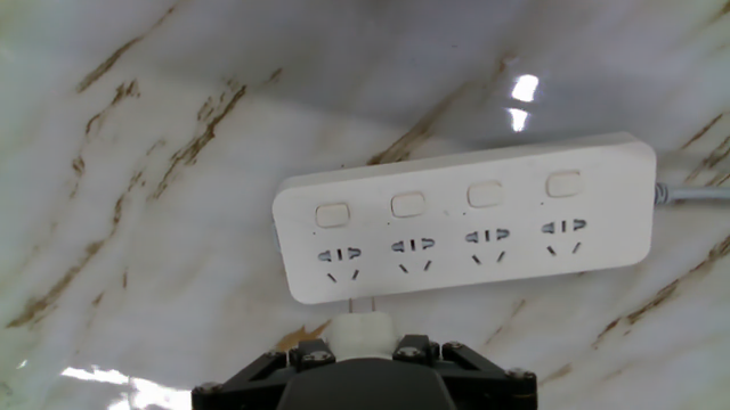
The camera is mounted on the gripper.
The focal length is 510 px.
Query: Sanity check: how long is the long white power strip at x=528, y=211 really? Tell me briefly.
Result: It's about 208 millimeters long.
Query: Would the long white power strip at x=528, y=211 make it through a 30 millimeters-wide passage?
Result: no
